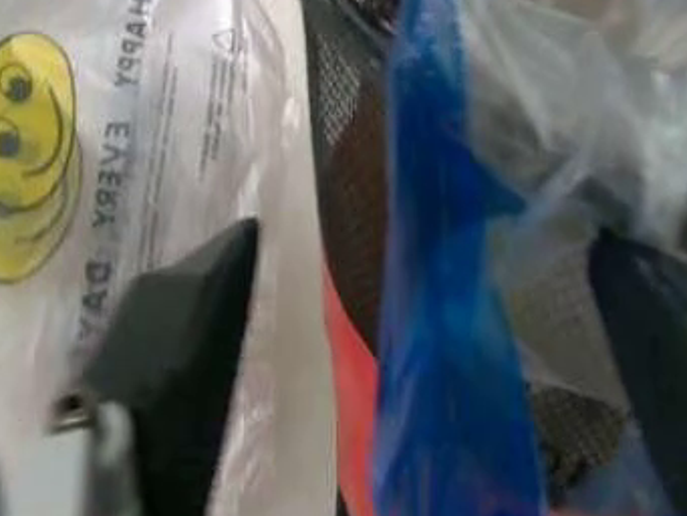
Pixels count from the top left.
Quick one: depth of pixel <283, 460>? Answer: Close to 0.534 m.
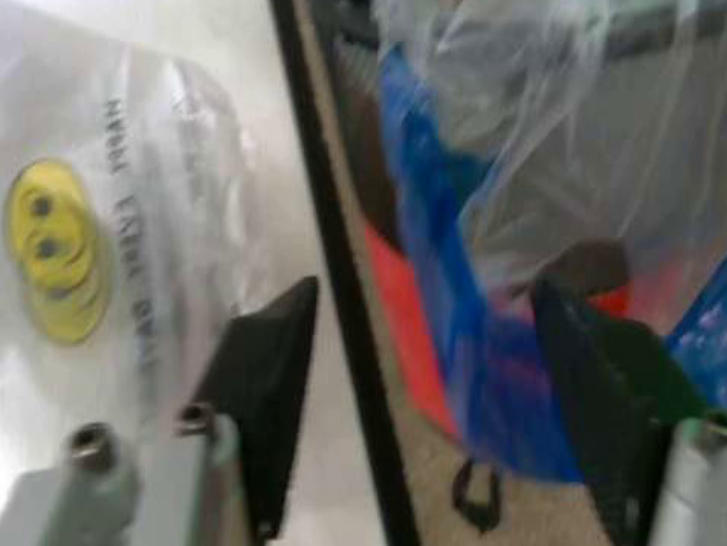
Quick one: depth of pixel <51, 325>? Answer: Close to 0.367 m.
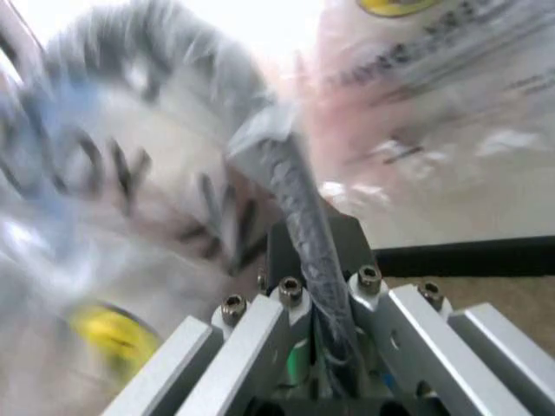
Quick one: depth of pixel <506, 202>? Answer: Close to 0.353 m.
